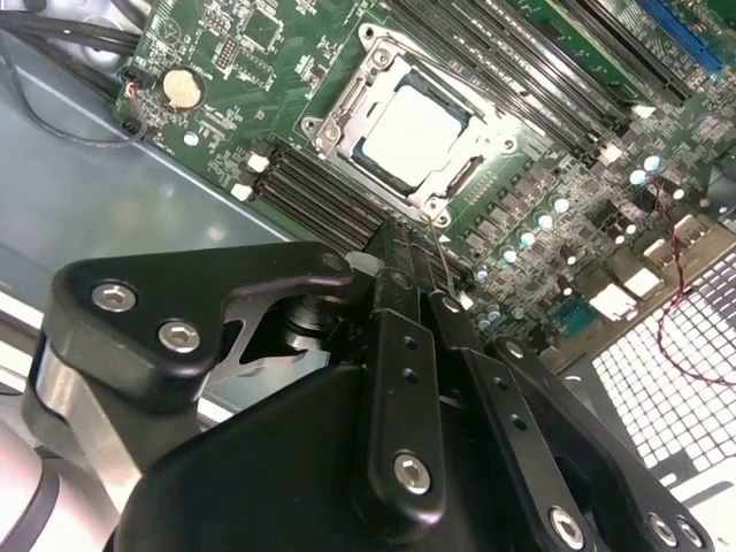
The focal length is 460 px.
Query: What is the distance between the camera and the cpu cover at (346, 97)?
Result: Depth: 0.237 metres.
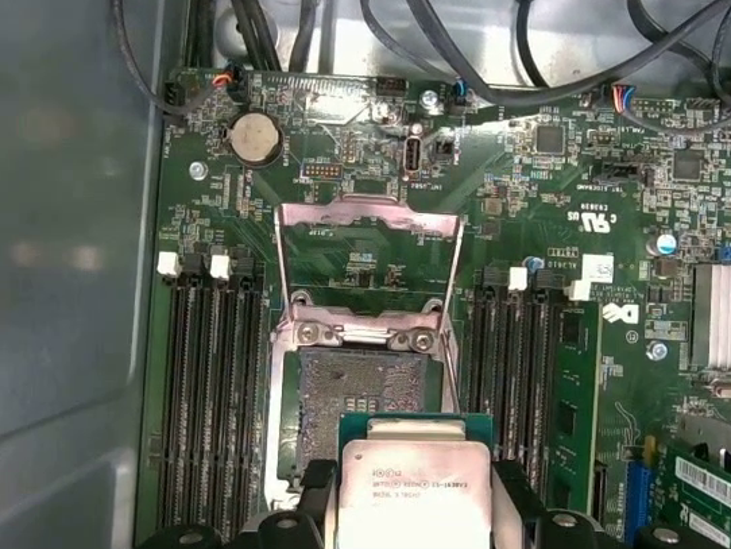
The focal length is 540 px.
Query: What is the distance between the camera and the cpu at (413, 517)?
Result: Depth: 0.149 metres.
